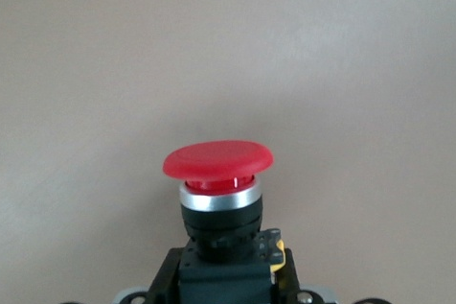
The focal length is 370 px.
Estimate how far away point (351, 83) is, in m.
0.391
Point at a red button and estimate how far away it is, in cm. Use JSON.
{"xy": [215, 168], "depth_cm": 13.5}
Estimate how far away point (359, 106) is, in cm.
39.5
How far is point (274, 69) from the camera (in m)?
0.392
